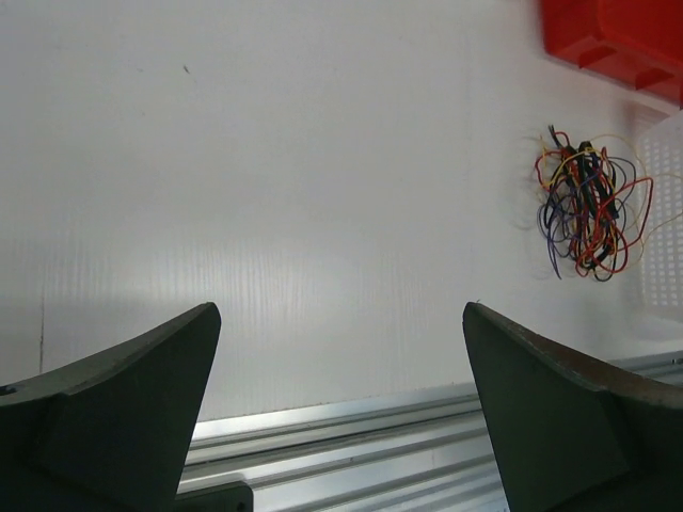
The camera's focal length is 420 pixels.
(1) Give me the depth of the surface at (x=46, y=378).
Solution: 83 millimeters
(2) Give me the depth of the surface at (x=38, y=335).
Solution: 279 millimeters
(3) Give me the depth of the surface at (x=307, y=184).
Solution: 369 millimeters
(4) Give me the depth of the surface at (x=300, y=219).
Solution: 364 millimeters
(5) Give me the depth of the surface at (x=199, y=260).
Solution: 325 millimeters
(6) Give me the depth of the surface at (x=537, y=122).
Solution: 513 millimeters
